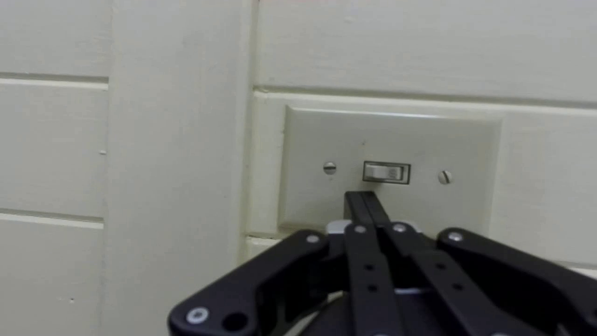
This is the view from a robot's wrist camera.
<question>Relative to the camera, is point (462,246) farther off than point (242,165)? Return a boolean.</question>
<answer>False</answer>
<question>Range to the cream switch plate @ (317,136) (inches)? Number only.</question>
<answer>7.1</answer>
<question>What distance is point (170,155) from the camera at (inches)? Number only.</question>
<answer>7.1</answer>
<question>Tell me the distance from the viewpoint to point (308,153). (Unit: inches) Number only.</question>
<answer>7.2</answer>
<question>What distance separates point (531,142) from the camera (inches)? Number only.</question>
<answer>6.9</answer>
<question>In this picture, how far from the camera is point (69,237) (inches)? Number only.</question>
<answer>8.0</answer>
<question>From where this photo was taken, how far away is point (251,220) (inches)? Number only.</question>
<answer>7.6</answer>
